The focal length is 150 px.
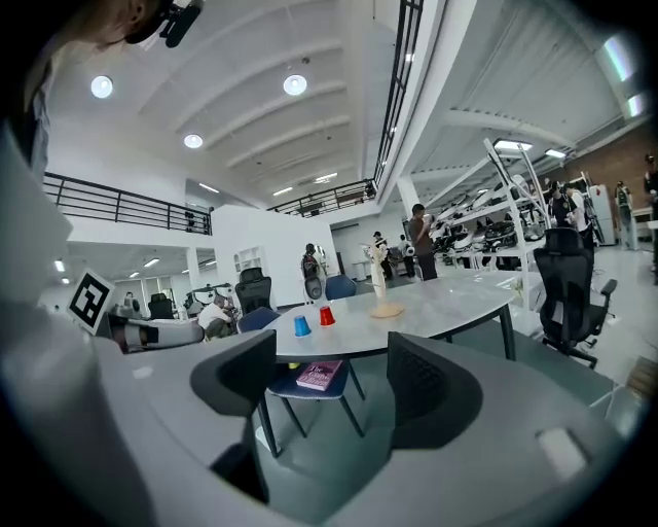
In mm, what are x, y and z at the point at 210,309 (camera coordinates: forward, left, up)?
(2440, 2246, -998)

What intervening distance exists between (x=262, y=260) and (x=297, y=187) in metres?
5.84

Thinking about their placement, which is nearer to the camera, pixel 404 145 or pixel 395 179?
pixel 404 145

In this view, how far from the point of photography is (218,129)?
150.36 inches

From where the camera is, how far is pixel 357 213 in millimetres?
5312

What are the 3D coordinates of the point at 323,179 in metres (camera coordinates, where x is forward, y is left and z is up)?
(8.105, 0.330, 4.251)

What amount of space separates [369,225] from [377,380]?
17.742 feet

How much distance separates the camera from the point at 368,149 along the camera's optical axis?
5.51m

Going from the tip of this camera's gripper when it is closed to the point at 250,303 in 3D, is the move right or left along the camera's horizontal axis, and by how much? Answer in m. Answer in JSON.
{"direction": "left", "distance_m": 0.990}

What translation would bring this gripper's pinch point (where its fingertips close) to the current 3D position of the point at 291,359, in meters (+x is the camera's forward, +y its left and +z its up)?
(0.374, 0.126, -0.309)

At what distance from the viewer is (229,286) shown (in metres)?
4.28

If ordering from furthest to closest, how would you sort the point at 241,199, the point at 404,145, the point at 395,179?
1. the point at 241,199
2. the point at 395,179
3. the point at 404,145

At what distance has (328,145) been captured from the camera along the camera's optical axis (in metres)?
6.11

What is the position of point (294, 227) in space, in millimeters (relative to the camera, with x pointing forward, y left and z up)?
(4181, 954, 783)

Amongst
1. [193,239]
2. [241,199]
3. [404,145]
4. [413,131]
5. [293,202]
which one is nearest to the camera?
[413,131]

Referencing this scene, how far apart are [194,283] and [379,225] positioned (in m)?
6.65

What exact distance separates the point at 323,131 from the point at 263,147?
8.325 ft

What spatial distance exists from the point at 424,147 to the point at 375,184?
145.01 inches

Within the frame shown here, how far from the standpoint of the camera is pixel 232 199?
6571 mm

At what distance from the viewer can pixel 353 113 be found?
4368 mm

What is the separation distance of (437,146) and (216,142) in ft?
22.96

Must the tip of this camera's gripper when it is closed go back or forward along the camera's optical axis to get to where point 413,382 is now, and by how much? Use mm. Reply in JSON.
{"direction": "back", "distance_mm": 58}

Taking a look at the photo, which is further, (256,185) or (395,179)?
(256,185)

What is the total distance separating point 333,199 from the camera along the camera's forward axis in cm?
582.3

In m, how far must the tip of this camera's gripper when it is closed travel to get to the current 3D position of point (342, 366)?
0.85

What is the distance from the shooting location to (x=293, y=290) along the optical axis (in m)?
4.19

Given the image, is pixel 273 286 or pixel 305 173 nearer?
pixel 273 286
